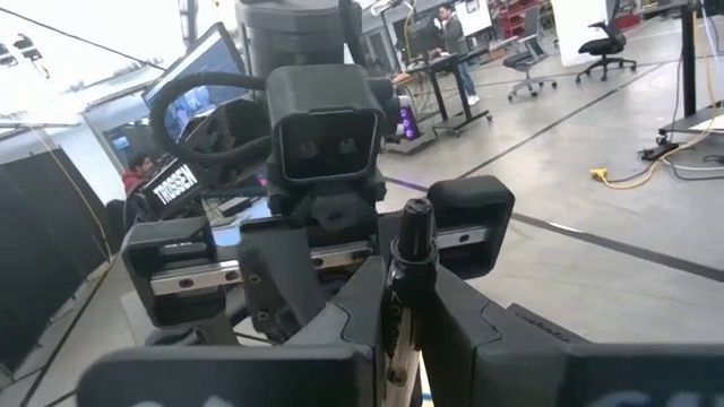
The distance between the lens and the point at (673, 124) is 8.9 ft.
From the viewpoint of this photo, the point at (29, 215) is 11.8 ft away.
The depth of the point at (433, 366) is 0.3 ft.
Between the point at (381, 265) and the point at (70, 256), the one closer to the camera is the point at (381, 265).
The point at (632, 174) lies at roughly 8.4 ft from the camera.
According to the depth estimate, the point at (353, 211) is 0.6 ft from the camera.
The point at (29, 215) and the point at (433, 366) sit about 15.9 ft from each other.
